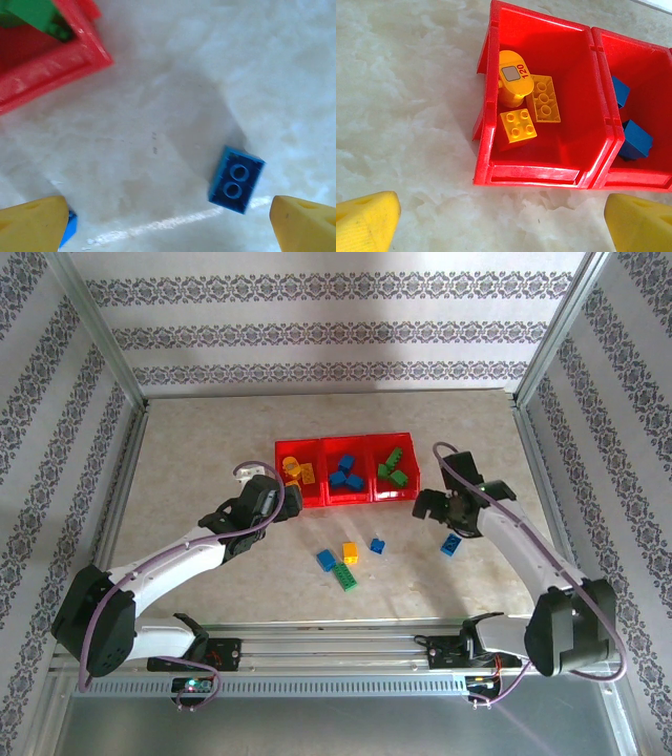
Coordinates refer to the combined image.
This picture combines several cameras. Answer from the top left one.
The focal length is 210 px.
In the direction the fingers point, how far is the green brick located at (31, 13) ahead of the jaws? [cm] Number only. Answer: 12
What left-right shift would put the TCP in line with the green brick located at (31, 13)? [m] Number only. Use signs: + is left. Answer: 0.11
